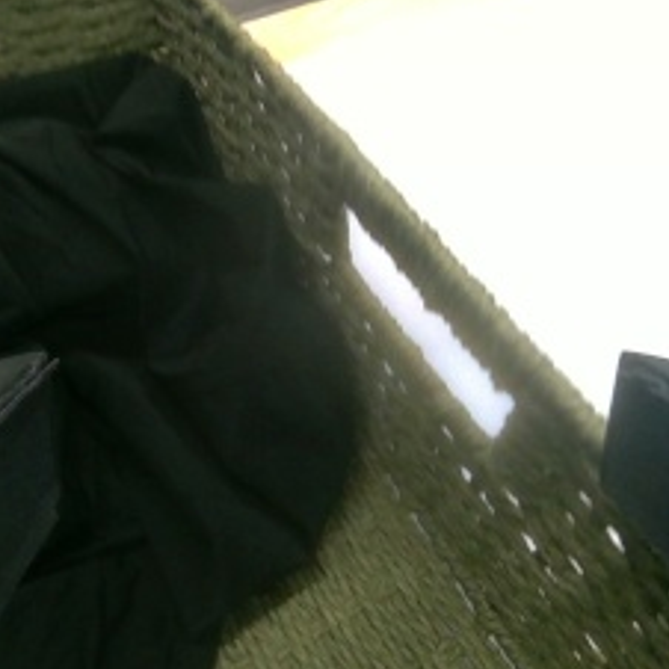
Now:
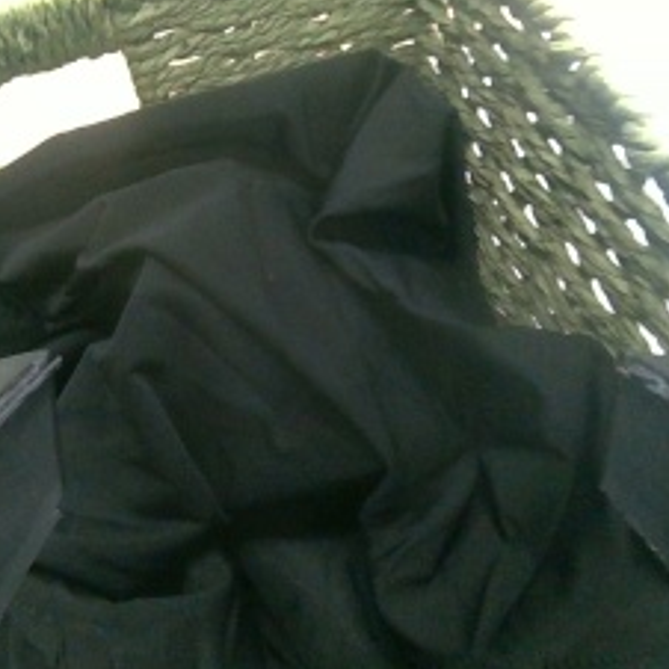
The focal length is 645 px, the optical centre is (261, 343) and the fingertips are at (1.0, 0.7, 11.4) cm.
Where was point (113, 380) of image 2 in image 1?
out of view
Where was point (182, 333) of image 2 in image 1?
[6, 196]
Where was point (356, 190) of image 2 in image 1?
[121, 120]
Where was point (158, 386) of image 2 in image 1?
out of view
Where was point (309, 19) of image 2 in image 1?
[87, 28]
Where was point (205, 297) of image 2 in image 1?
[20, 175]
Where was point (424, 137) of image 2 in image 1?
[167, 93]
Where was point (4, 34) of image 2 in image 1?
out of view
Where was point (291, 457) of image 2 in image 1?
[78, 268]
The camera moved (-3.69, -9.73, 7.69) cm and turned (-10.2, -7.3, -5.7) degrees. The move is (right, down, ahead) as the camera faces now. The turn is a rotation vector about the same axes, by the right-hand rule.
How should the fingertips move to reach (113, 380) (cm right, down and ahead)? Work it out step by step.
Match in image 1: out of view, so can't triangulate
Depth: about 14.5 cm
Right of the camera = (x - centre x) * depth / focal length = (113 - 261) * 14.5 / 645 = -3.3 cm
Down from the camera = (y - centre y) * depth / focal length = (380 - 343) * 14.5 / 645 = 0.8 cm
Offset = (right, down, depth) - fingertips = (-3.3, 0.8, 14.5) - (1.0, 0.7, 11.4) = (-4.3, 0.1, 3.1) cm
Between the fingers? no
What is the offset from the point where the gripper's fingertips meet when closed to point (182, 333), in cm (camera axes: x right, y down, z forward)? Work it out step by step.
Match in image 1: (6, 196)
Lens distortion: small
With the camera's turn undone = (6, 196) rotated by (10.2, 7.3, 5.7) degrees = (106, 56)
Disparity in y = 56 - 333 = -277 px
Pixels from centre = 56 - 343 = -287 px
Depth = (focal length * move down - pixels from centre * move ahead) / disparity = (645 * (-9.73) - (-287) * 7.69) / (-277) = (-6275.85 - (-2207.03)) / (-277) = -4068.82 / (-277) = 14.7 cm
Right of the camera = (x - centre x) * depth / focal length = (182 - 261) * 14.7 / 645 = -1.8 cm
Down from the camera = (y - centre y) * depth / focal length = (333 - 343) * 14.7 / 645 = -0.2 cm
Offset = (right, down, depth) - fingertips = (-1.8, -0.2, 14.7) - (1.0, 0.7, 11.4) = (-2.8, -0.9, 3.3) cm
Between the fingers? no
